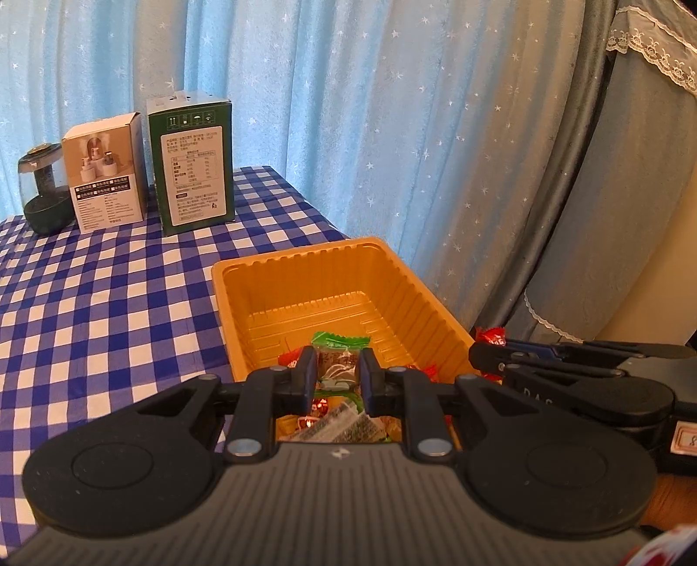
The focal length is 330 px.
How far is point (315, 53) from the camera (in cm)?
68.1
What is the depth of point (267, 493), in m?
0.047
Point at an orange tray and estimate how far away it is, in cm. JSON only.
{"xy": [352, 288], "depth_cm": 42.5}
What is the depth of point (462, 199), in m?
1.077
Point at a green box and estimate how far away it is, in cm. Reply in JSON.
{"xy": [190, 126], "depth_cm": 40.1}
